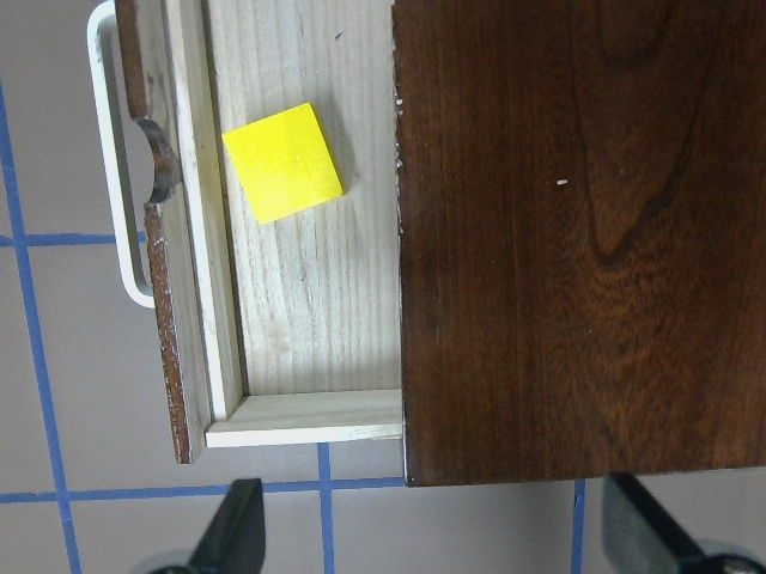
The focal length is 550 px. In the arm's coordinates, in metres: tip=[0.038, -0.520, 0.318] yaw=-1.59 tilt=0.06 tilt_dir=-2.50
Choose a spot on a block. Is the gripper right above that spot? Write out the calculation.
Block: pixel (284, 163)
Where the gripper would land: (403, 368)
Error right in the image ~ -0.058 m
Error up in the image ~ 0.102 m
Image right, in the arm's axes = (cos(yaw), sin(yaw)) = (cos(-1.59), sin(-1.59)) = (-0.019, -1.000)
Image up, in the arm's axes = (-sin(yaw), cos(yaw)) = (1.000, -0.019)
Move = error right * image right + error up * image up = -0.058 * (-0.019, -1.000) + 0.102 * (1.000, -0.019) = (0.103, 0.056) m
Target = tip + move = (0.038, -0.520) + (0.103, 0.056) = (0.141, -0.464) m
Distance to move = sqrt(0.103**2 + 0.056**2) = 0.117 m
Lined up (within 0.02 m)? 0.117 >= 0.02, so no
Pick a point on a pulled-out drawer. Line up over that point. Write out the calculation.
Pulled-out drawer: pixel (314, 313)
Where the gripper would land: (403, 368)
Error right in the image ~ -0.051 m
Error up in the image ~ 0.011 m
Image right, in the arm's axes = (cos(yaw), sin(yaw)) = (cos(-1.59), sin(-1.59)) = (-0.019, -1.000)
Image up, in the arm's axes = (-sin(yaw), cos(yaw)) = (1.000, -0.019)
Move = error right * image right + error up * image up = -0.051 * (-0.019, -1.000) + 0.011 * (1.000, -0.019) = (0.012, 0.051) m
Target = tip + move = (0.038, -0.520) + (0.012, 0.051) = (0.050, -0.469) m
Distance to move = sqrt(0.012**2 + 0.051**2) = 0.052 m
Already lined up (within 0.02 m)? 0.052 >= 0.02, so no
